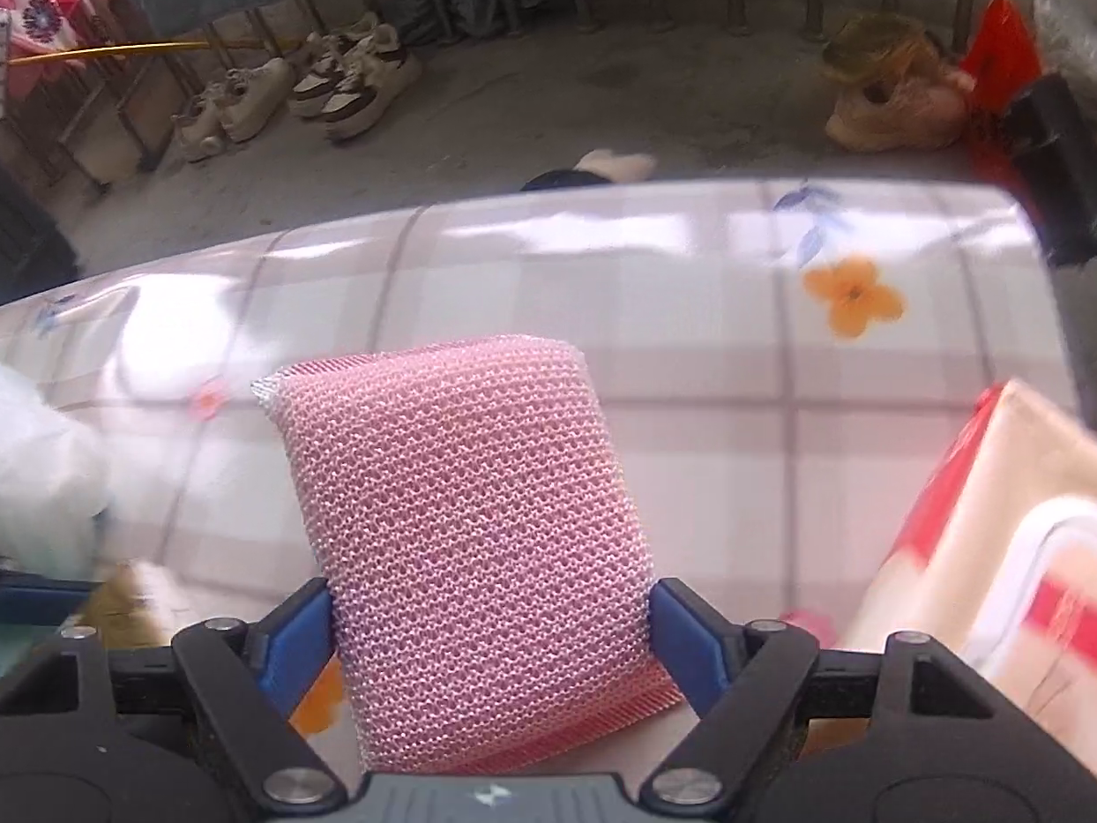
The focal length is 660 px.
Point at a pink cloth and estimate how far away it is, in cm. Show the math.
Location: (475, 534)
Edges: (419, 350), (535, 760)
Size in the image = √((535 - 419)² + (760 - 350)²) = 426 px
True size ≈ 8.8 cm
Distance = focal length × true size / size in the image = 660 × 8.8 / 426 = 13.6 cm
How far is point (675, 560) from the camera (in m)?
0.18
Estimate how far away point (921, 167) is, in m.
0.75
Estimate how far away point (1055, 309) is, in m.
0.17
